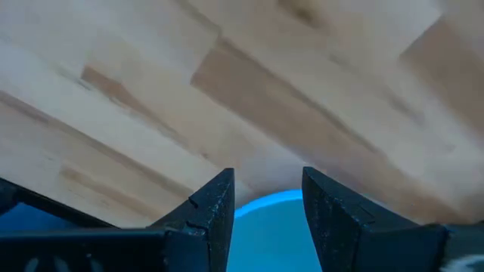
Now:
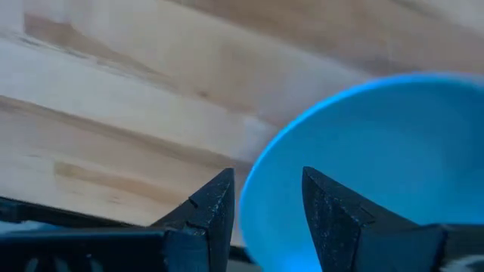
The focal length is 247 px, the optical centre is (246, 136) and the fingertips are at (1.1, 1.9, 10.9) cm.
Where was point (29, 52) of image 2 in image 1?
[78, 90]
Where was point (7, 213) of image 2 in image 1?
[3, 192]
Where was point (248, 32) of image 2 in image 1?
[250, 126]
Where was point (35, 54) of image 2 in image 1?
[85, 94]
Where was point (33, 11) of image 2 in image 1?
[92, 65]
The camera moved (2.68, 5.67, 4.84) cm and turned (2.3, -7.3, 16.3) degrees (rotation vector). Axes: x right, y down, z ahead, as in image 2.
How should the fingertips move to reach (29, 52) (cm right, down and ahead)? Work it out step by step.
Match in image 1: (78, 90)
Lens distortion: small
With the camera's turn undone = (78, 90) rotated by (-2.3, 7.3, -16.3) degrees = (116, 144)
Disparity in y = 144 - 52 = 92 px
Pixels from centre = 144 - 136 = 8 px
Depth = (focal length * move down - pixels from centre * move ahead) / disparity = (247 * 5.67 - 8 * 4.84) / 92 = (1400.49 - 38.72) / 92 = 1361.77 / 92 = 14.8 cm
Right of the camera ≈ -13.2 cm
Down from the camera ≈ -5.1 cm
From the fingertips = (right, down, depth) - fingertips = (-13.2, -5.1, 14.8) - (1.1, 1.9, 10.9) = (-14.3, -7.0, 3.9) cm
Between the fingers? no
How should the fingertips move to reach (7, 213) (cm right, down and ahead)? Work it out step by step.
Match in image 1: (3, 192)
Lens distortion: small
With the camera's turn undone = (3, 192) rotated by (-2.3, 7.3, -16.3) degrees = (79, 252)
Disparity in x = 79 - 7 = 72 px
Pixels from centre = 79 - 246 = -167 px
Depth = (focal length * move right - pixels from centre * move ahead) / disparity = (247 * 2.68 - (-167) * 4.84) / 72 = (661.96 - (-808.28)) / 72 = 1470.24 / 72 = 20.4 cm
Right of the camera ≈ -20.0 cm
Down from the camera ≈ 6.4 cm
From the fingertips = (right, down, depth) - fingertips = (-20.0, 6.4, 20.4) - (1.1, 1.9, 10.9) = (-21.1, 4.5, 9.5) cm
Between the fingers? no
